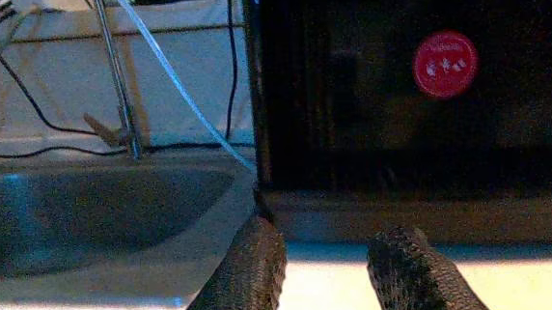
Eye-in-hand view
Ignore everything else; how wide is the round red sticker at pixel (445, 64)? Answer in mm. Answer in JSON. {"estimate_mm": 49}
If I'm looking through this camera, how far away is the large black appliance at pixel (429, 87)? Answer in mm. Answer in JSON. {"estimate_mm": 307}
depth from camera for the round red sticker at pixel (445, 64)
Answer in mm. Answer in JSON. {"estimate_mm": 299}
